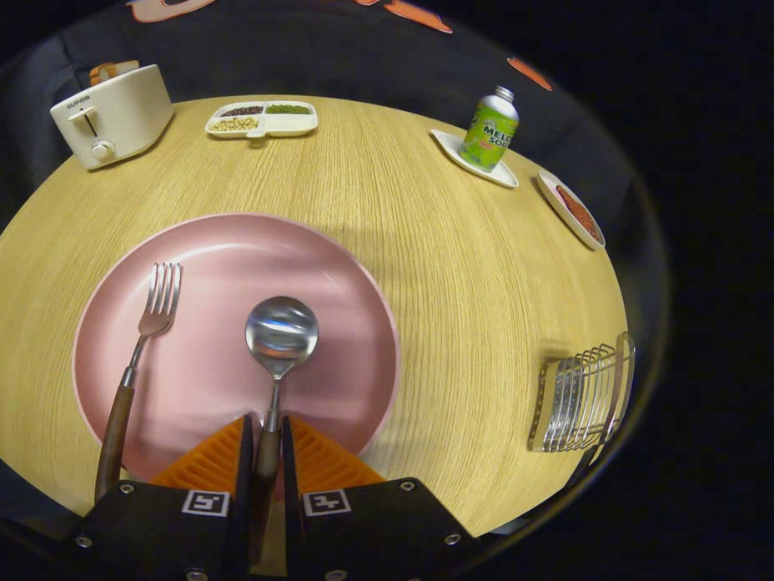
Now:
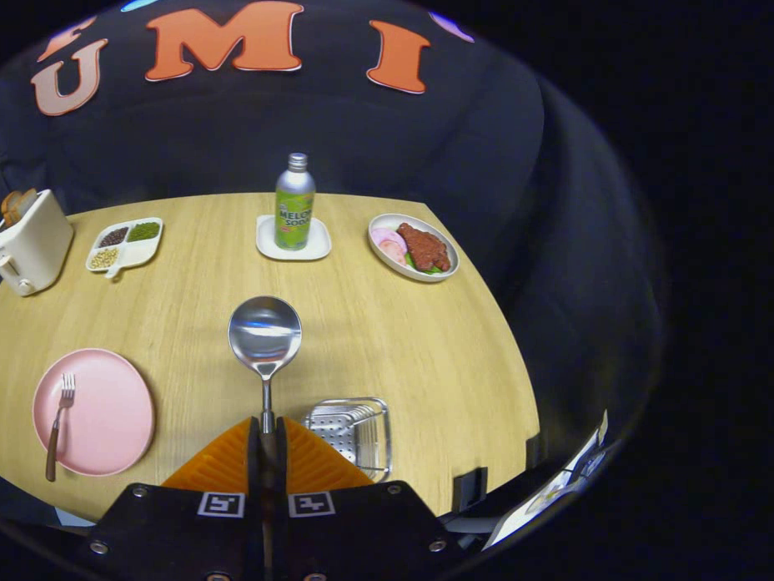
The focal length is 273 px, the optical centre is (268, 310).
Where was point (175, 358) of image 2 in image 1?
[389, 253]
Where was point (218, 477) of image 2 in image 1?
on the gripper
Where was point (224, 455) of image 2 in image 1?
on the gripper
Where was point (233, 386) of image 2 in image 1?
[478, 309]
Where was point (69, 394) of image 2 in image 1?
[165, 304]
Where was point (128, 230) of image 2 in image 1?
[263, 107]
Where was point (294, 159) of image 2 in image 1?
[502, 89]
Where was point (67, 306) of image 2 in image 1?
[170, 173]
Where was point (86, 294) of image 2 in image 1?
[204, 158]
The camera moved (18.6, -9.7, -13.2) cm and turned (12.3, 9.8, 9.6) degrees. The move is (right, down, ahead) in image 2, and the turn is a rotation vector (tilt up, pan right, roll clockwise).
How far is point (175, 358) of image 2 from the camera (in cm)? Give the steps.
Match in image 1: (389, 253)
Lens distortion: too large to triangulate
Depth ≈ 36.1 cm
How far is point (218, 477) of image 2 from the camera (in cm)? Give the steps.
Match in image 1: it moves with the camera, so can't triangulate
Depth ≈ 8.2 cm
